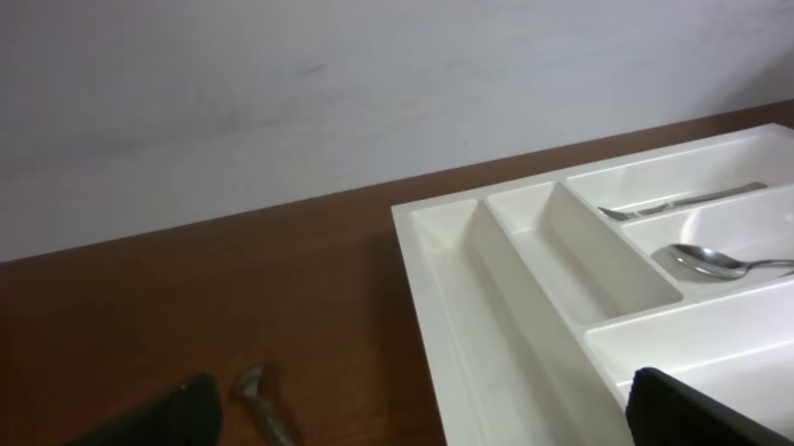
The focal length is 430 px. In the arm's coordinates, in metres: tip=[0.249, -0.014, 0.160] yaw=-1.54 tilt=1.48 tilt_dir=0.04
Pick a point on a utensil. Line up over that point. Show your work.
Utensil: pixel (273, 428)
Spot straight below the gripper: below the picture
Offset right in the picture ≈ -0.128 m
Offset up in the picture ≈ 0.118 m
Picture right, in the arm's axes = (cos(yaw), sin(yaw)) = (cos(-1.54), sin(-1.54)) = (0.031, -1.000)
Picture up, in the arm's axes = (-sin(yaw), cos(yaw)) = (1.000, 0.031)
Move = offset right · picture right + offset up · picture up = -0.128 · (0.031, -1.000) + 0.118 · (1.000, 0.031) = (0.114, 0.132) m
New position = tip + move = (0.249, -0.014) + (0.114, 0.132) = (0.363, 0.118) m
Distance to move = √(0.114² + 0.132²) = 0.174 m
Lined up already (within 0.02 m)? 0.174 ≥ 0.02, so no
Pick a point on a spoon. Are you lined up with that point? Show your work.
Spoon: pixel (700, 258)
Spot straight below the gripper: below the picture
Offset right in the picture ≈ 0.210 m
Offset up in the picture ≈ 0.239 m
Picture right, in the arm's axes = (cos(yaw), sin(yaw)) = (cos(-1.54), sin(-1.54)) = (0.031, -1.000)
Picture up, in the arm's axes = (-sin(yaw), cos(yaw)) = (1.000, 0.031)
Move = offset right · picture right + offset up · picture up = 0.210 · (0.031, -1.000) + 0.239 · (1.000, 0.031) = (0.246, -0.203) m
New position = tip + move = (0.249, -0.014) + (0.246, -0.203) = (0.495, -0.217) m
Distance to move = √(0.246² + (-0.203)²) = 0.319 m
Lined up (within 0.02 m)? 0.319 ≥ 0.02, so no
